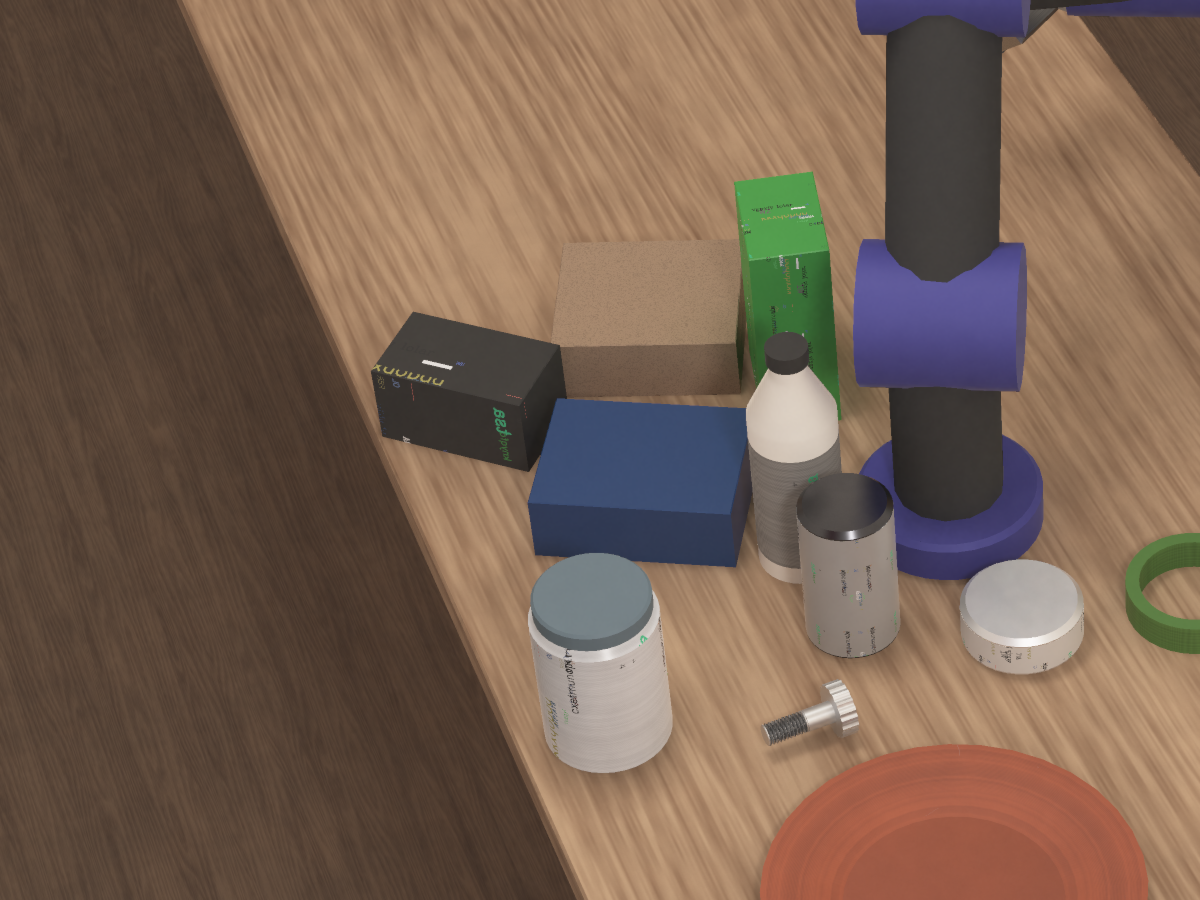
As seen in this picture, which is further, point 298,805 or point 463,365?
point 298,805

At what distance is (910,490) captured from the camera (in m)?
2.752

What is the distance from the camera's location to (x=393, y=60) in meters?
3.272

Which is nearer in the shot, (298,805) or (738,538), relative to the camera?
(738,538)

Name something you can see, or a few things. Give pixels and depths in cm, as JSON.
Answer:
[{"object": "bottle", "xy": [788, 448], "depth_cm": 268.4}, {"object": "box", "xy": [651, 318], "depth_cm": 291.9}]

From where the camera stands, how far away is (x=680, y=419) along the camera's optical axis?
283.1 cm

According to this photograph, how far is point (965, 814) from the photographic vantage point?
2.592m

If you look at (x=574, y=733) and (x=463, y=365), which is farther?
(x=463, y=365)

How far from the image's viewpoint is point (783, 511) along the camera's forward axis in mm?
2726

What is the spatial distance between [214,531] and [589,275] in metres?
0.960

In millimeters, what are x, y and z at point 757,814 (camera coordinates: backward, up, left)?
(-2615, -244, -105)

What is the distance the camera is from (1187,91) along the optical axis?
4186 mm

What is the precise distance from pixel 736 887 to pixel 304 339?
1557 millimetres

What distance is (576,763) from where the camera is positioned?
8.692 feet

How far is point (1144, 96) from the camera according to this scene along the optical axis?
4.186 m

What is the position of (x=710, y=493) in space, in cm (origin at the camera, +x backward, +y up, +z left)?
(-277.0, -3.1, -7.8)

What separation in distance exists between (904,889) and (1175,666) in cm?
27.2

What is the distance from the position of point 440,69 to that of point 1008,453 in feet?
2.301
